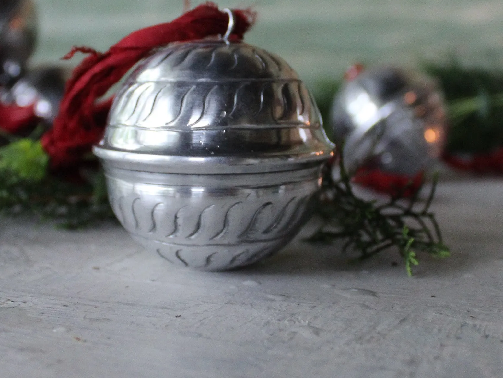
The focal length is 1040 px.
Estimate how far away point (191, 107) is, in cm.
32.7
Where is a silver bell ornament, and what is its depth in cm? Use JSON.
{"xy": [213, 155], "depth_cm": 32.3}
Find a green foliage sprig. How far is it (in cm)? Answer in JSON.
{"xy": [377, 222], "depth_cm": 36.6}
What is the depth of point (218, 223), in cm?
32.9
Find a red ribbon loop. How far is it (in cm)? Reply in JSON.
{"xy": [111, 70], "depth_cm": 37.1}
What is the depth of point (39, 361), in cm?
27.8
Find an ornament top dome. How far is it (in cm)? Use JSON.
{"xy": [215, 113], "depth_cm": 32.6}
